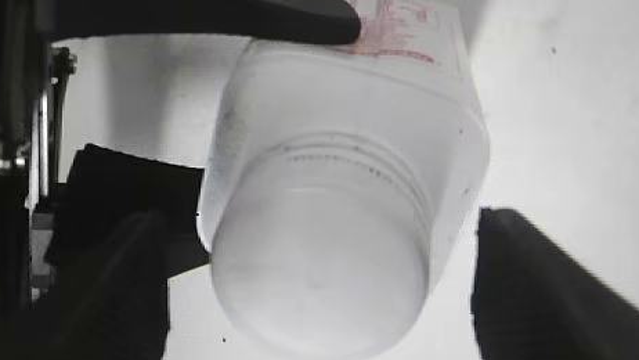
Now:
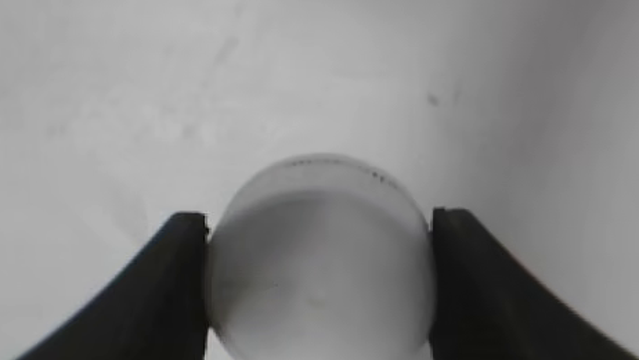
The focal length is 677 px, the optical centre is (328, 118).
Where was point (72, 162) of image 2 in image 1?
out of view
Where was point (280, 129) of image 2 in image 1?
out of view
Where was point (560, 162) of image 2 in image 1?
out of view
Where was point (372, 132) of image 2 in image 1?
out of view
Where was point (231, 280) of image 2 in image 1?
moved
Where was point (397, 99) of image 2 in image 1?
out of view
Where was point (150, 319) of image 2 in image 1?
on the gripper
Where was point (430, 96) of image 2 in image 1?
out of view
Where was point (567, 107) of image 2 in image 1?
out of view
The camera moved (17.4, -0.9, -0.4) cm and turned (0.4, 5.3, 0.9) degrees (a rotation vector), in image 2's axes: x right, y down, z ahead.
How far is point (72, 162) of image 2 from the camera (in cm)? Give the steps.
Same point in image 1: out of view, so can't triangulate
Depth ≈ 23.5 cm
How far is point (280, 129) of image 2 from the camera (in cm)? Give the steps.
Same point in image 1: out of view, so can't triangulate
Depth ≈ 22.4 cm
